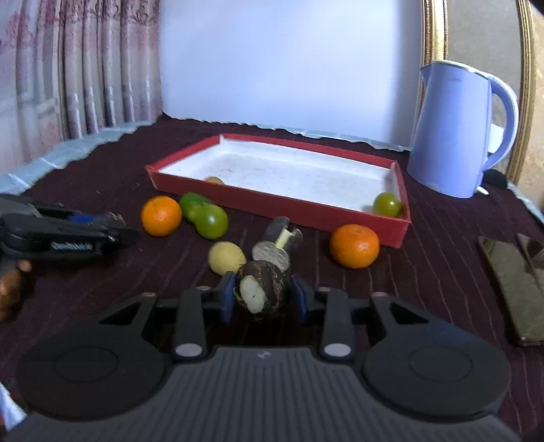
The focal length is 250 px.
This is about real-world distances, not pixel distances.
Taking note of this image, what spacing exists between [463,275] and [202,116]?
3.918 ft

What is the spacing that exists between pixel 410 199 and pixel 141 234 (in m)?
0.356

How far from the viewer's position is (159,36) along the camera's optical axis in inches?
40.08

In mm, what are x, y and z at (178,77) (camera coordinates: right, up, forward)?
(-424, 694, 1089)

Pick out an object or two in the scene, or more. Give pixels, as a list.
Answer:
- dark phone (510,289)

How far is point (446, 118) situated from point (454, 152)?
2.32 inches

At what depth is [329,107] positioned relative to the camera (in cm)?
84.9

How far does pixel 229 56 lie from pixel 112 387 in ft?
3.763

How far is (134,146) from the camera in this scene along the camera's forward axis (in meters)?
0.543

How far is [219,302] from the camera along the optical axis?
9.3 centimetres

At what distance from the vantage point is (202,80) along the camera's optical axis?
103.7cm

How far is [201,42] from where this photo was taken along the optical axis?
94.1 cm

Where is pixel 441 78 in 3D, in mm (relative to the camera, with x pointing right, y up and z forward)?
(298, 229, 297)

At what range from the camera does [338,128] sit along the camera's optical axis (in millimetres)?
873

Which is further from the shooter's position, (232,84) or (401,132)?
(232,84)

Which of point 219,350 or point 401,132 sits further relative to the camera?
point 401,132

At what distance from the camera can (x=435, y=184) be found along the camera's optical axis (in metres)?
0.362
